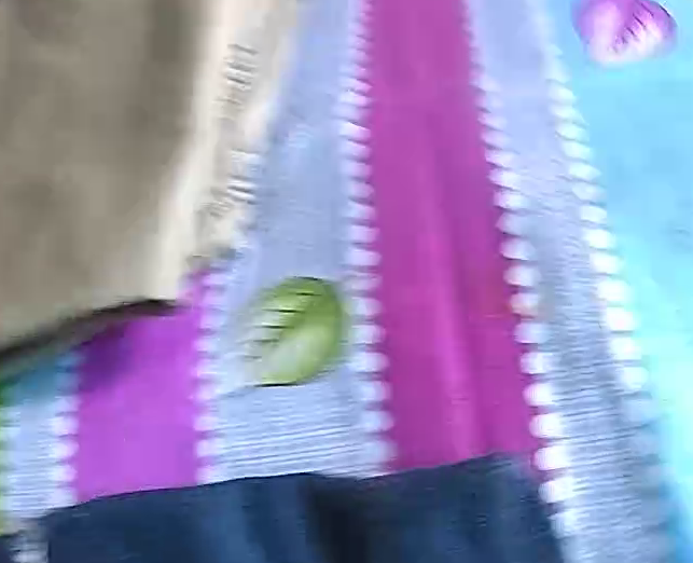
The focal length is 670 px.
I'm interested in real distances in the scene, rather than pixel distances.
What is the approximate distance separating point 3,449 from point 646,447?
8.11 inches

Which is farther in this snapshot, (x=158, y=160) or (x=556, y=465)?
(x=158, y=160)

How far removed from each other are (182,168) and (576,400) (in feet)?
0.443

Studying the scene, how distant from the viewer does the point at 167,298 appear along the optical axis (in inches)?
7.41

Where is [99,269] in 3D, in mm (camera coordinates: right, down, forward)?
(-76, -6, 195)

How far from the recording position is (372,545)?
0.153m

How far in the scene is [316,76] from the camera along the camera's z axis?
22.9 centimetres

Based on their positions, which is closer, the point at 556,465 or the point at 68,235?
the point at 556,465

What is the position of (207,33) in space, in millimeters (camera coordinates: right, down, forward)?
(-51, -89, 222)

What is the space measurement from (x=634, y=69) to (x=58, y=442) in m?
0.222

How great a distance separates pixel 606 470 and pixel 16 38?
30.5cm

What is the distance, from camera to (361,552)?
15.3 centimetres

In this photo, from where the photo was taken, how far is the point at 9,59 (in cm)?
27.0

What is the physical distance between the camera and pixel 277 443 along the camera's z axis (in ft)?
0.576

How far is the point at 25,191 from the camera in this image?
0.225 meters

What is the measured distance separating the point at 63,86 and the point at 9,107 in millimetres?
33

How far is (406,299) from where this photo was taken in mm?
181

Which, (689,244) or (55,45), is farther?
(55,45)

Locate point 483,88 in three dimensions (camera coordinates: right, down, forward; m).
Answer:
(0.042, -0.064, 0.207)

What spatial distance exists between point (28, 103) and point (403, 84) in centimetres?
15.4

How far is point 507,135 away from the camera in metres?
0.196
